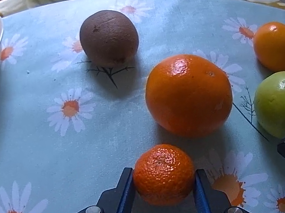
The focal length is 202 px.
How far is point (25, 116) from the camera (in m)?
0.136
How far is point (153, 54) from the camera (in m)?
0.179
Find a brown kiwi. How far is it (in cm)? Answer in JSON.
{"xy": [109, 37], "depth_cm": 14.1}
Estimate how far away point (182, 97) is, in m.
0.113
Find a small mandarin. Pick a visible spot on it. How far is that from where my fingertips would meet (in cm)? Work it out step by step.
Where the fingertips would meet: at (164, 174), depth ≈ 13.1 cm
Small mandarin: at (163, 181), depth ≈ 10.0 cm
Ahead = object depth - fingertip depth = 10.0 - 13.1 = -3.1 cm
Right of the fingertips ≈ 0.0 cm
Down from the fingertips ≈ -0.5 cm
Straight-line distance = √(ahead² + right² + down²) = √((-3.1)² + 0.0² + (-0.5)²) = 3.1 cm
